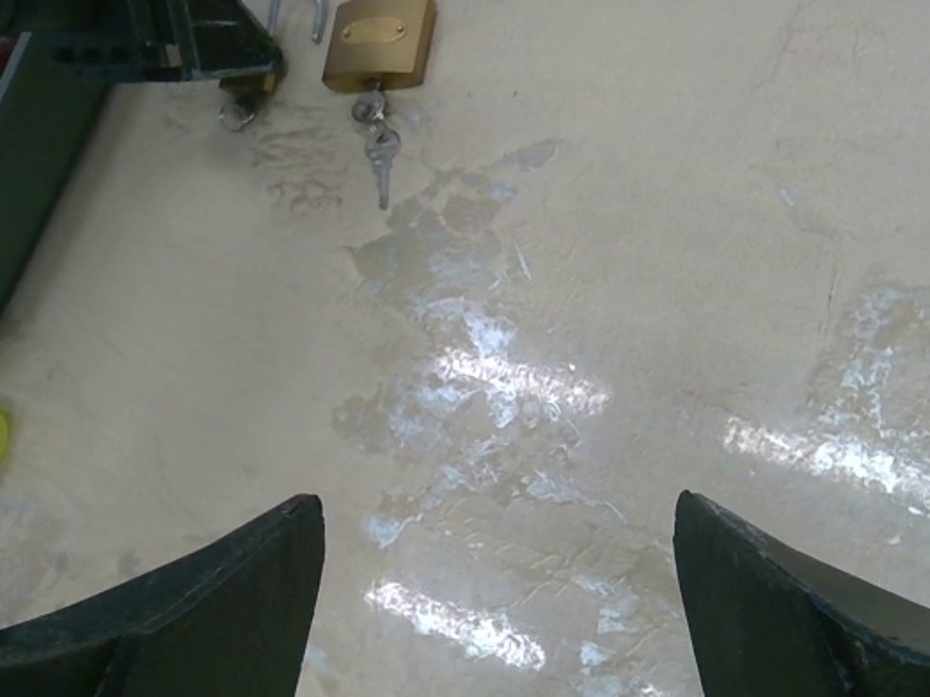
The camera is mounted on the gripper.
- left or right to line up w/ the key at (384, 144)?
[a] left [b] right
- a
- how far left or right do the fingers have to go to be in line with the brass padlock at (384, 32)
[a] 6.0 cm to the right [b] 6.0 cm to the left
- b
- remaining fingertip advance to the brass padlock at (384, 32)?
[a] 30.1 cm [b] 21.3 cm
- a
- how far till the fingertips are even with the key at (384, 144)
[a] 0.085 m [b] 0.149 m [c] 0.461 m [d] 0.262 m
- d
